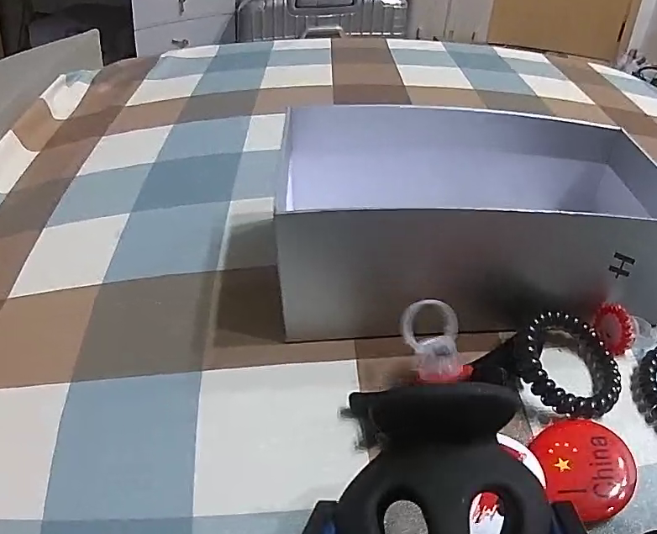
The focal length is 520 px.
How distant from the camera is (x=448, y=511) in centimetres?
9.1

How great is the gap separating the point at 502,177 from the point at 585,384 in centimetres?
13.0

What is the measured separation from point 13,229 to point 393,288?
0.266 m

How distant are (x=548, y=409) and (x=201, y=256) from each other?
0.600 ft

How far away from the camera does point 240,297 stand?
9.45 inches

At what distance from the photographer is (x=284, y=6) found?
132.2 centimetres

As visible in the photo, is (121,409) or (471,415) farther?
(121,409)

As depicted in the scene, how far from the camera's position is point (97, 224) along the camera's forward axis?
0.296m

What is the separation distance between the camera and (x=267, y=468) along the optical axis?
17.2cm

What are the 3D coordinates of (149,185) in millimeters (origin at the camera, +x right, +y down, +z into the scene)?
(-118, -57, 326)

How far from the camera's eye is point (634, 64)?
1.833 meters

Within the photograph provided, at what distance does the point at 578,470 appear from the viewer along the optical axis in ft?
0.509

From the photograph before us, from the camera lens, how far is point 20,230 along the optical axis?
0.303 metres

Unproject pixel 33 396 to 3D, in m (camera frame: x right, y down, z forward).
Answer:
(-0.136, 0.047, 0.201)

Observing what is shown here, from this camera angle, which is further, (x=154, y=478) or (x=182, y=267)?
(x=182, y=267)

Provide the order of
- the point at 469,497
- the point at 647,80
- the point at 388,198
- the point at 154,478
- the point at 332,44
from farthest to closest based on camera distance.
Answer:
the point at 647,80 > the point at 332,44 > the point at 388,198 > the point at 154,478 > the point at 469,497

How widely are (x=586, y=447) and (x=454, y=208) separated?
99mm

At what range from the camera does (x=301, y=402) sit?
193 mm

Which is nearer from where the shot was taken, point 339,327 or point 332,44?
point 339,327

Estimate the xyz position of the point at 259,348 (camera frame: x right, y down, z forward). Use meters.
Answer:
(-0.029, 0.033, 0.215)

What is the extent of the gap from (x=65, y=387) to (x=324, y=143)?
0.168m

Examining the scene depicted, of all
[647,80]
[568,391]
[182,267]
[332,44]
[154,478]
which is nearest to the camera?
[154,478]

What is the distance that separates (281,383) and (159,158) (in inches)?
8.83
